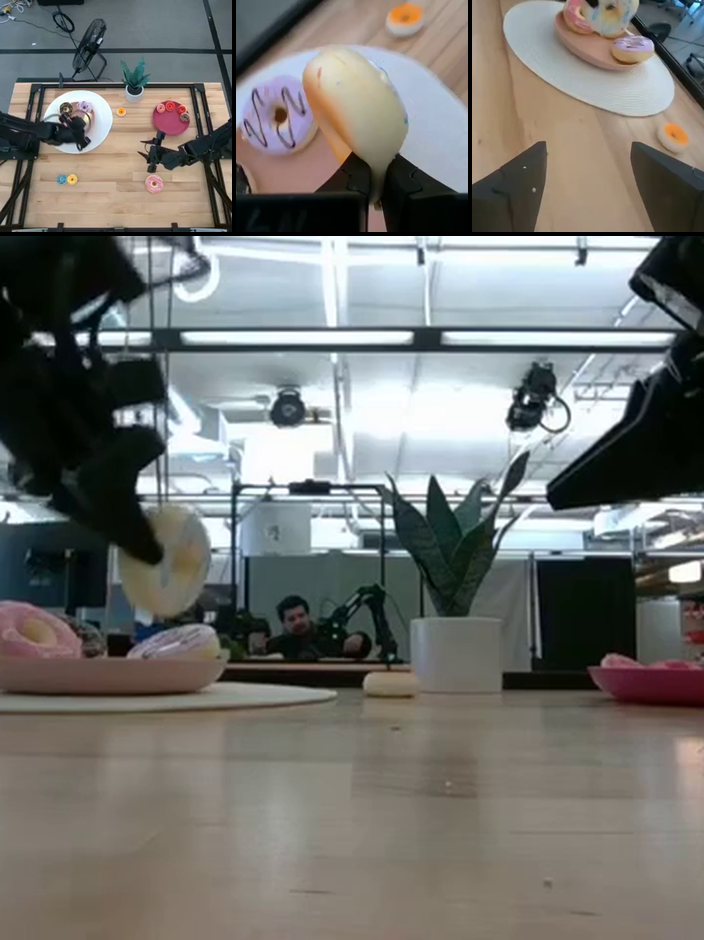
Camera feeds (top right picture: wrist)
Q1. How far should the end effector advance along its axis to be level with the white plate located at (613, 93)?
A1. 0.254 m.

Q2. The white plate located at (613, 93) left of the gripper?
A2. No.

